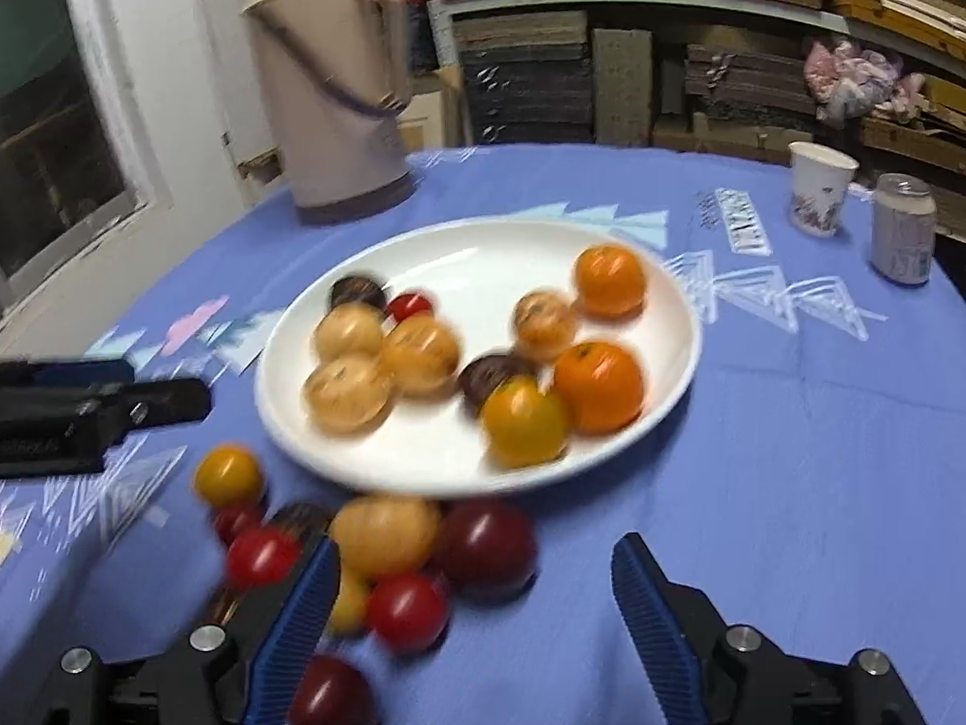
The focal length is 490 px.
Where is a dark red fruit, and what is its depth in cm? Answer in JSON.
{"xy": [486, 544], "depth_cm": 17.0}
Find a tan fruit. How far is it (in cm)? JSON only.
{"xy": [384, 536], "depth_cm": 17.4}
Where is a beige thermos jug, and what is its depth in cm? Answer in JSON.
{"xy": [333, 83], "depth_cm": 39.7}
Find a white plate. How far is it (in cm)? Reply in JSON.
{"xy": [483, 264], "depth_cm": 35.7}
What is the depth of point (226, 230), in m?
0.582
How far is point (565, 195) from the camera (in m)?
0.482
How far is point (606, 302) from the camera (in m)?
0.276
